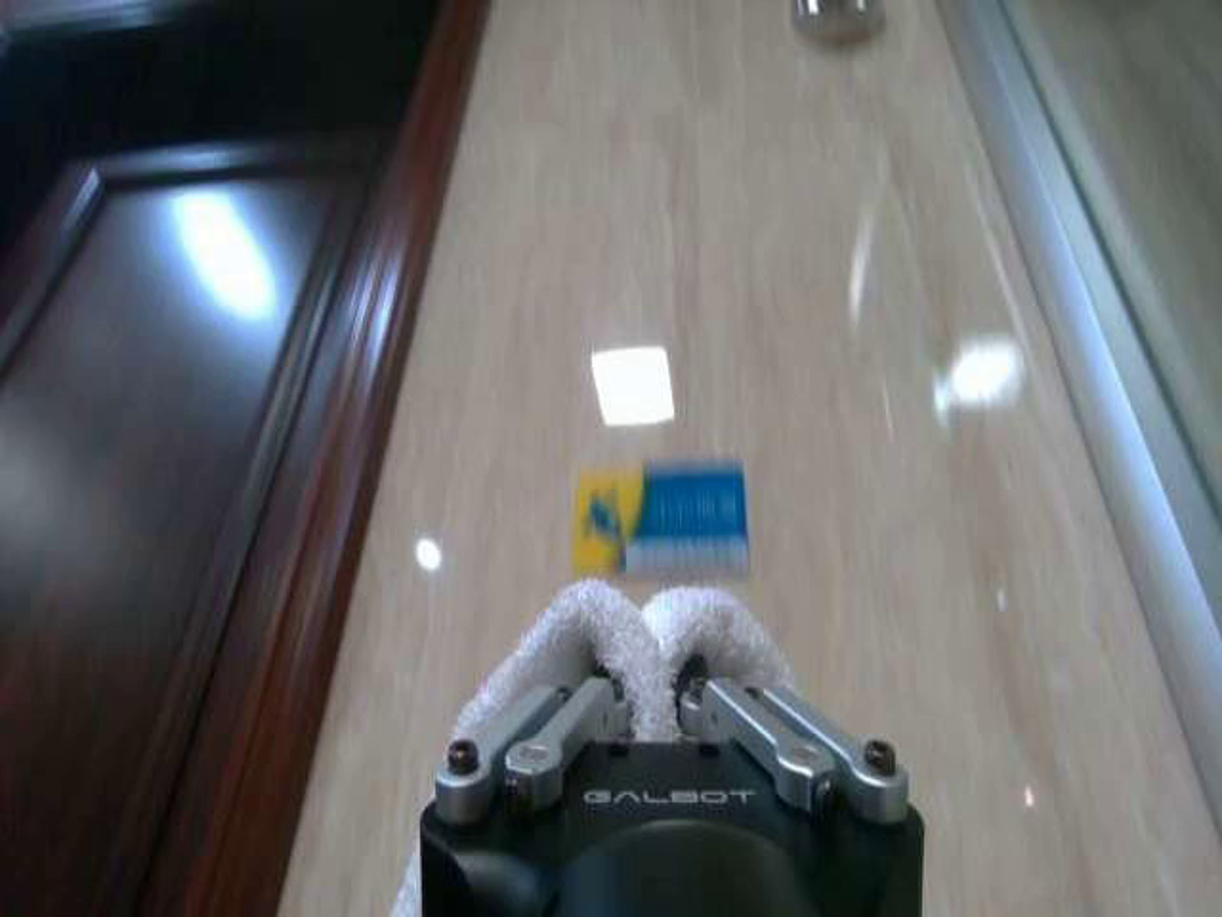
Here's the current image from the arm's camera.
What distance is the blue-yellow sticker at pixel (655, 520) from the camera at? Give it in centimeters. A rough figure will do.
37 cm.
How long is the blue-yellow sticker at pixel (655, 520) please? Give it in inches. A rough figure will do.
4 in.
